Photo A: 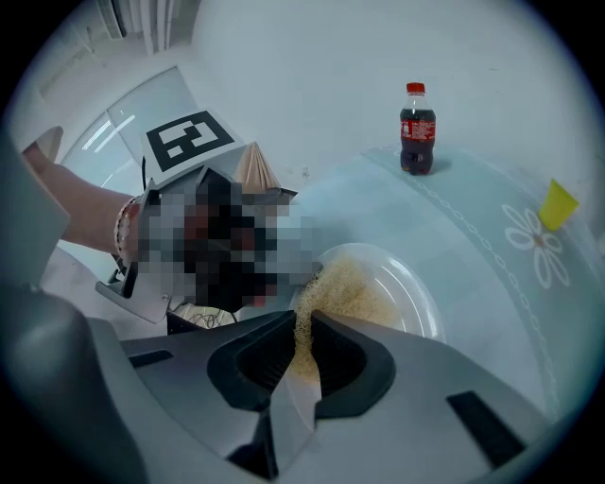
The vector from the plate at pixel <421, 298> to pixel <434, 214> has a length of 0.13 meters.
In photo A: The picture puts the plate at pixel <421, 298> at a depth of 0.09 meters.
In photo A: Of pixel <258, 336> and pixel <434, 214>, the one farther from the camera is pixel <434, 214>.
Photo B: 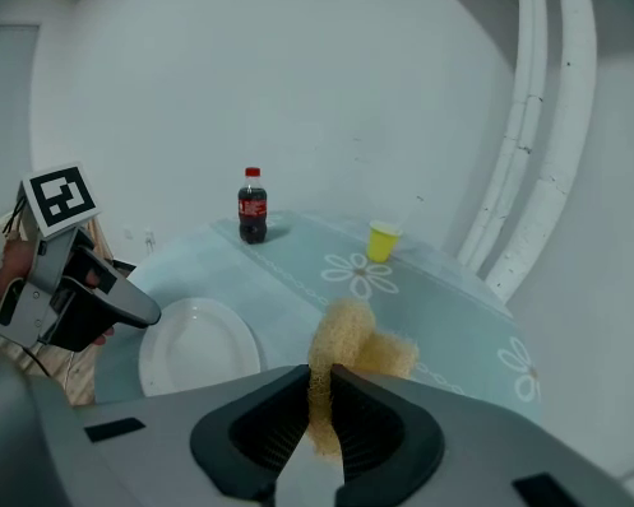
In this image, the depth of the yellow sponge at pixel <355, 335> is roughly 0.11 meters.
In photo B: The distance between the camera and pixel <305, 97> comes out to 0.68 meters.
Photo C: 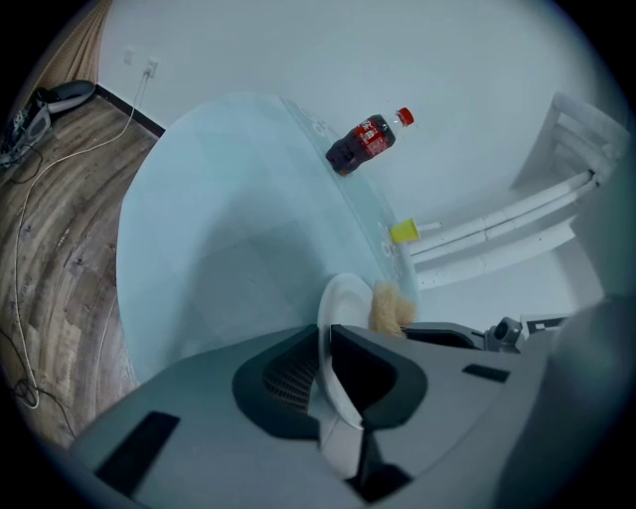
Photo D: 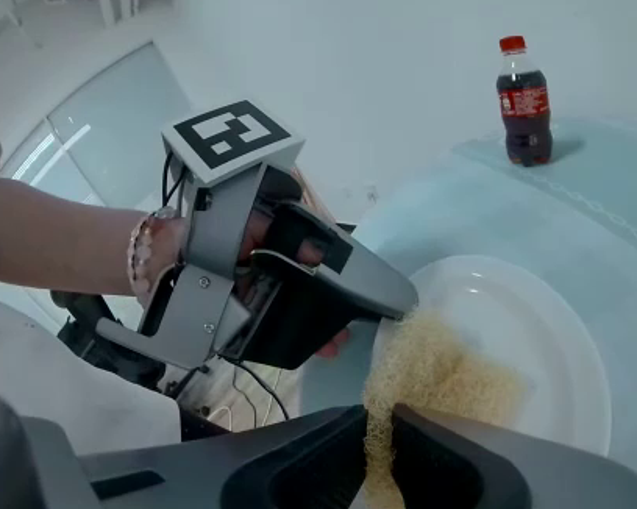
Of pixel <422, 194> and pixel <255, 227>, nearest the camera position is pixel <255, 227>.
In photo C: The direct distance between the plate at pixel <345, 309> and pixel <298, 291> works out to 0.05 meters.
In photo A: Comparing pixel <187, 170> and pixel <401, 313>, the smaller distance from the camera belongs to pixel <187, 170>.
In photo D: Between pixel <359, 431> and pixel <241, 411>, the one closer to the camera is pixel <359, 431>.
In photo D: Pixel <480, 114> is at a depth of 0.63 meters.
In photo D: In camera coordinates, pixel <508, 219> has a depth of 0.18 meters.
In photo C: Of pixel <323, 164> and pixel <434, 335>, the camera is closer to pixel <434, 335>.
